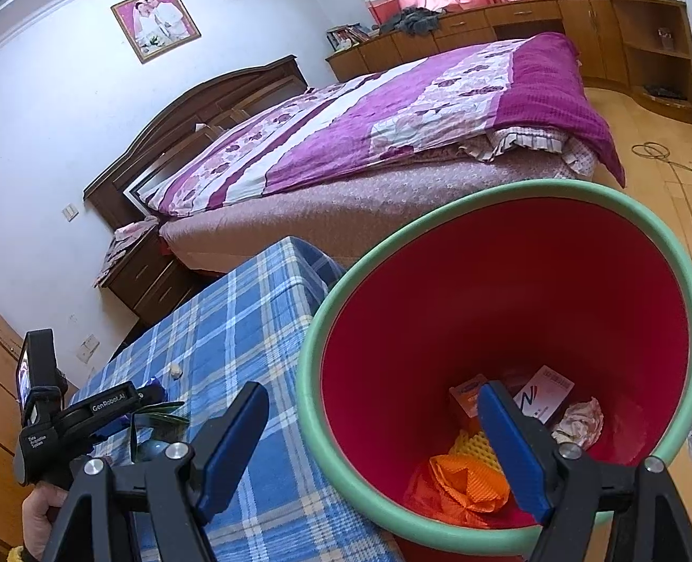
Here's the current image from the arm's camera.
Q1. What depth does the camera see the surface at <370, 96> at (mm)? Leave out the unit.
A1. 1299

Q2. What depth does the camera see the surface at <619, 171> at (mm)? Leave out the unit.
A2. 378

Q3. What depth does the camera see the surface at <167, 145> at (mm)? Leave out the unit.
A3. 1815

Q4. What depth does the camera see the surface at <549, 387> at (mm)? Leave out the unit.
A4. 299

Q5. What depth does the camera see the surface at <291, 261> at (mm)? Leave out the unit.
A5. 367

